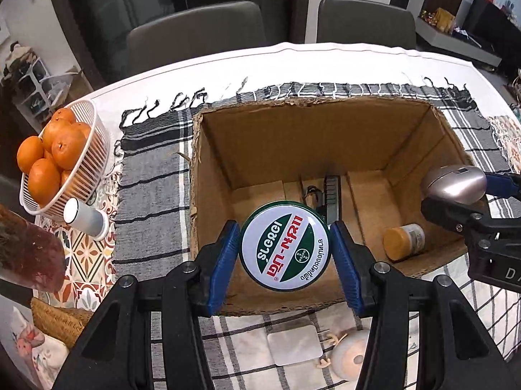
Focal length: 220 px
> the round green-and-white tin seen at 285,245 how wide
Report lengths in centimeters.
Approx. 4.5 cm
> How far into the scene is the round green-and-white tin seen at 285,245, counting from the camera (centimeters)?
Approx. 10.4 cm
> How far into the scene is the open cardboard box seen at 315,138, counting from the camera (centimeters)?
Approx. 21.3 cm
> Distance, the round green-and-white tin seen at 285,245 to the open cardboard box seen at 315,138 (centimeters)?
Approx. 13.2 cm
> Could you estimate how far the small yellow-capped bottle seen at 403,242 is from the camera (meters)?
Approx. 0.217 m
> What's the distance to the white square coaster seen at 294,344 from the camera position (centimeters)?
Approx. 18.1 cm
